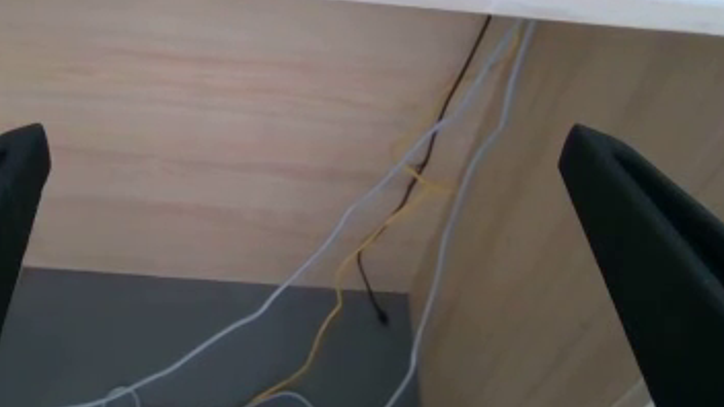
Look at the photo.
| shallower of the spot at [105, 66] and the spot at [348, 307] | the spot at [105, 66] |
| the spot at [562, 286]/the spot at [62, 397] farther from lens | the spot at [62, 397] |
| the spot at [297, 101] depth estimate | 969 mm |
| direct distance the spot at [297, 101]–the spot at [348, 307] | 471 mm |
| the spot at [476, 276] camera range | 1017 mm |
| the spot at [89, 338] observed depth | 1159 mm |
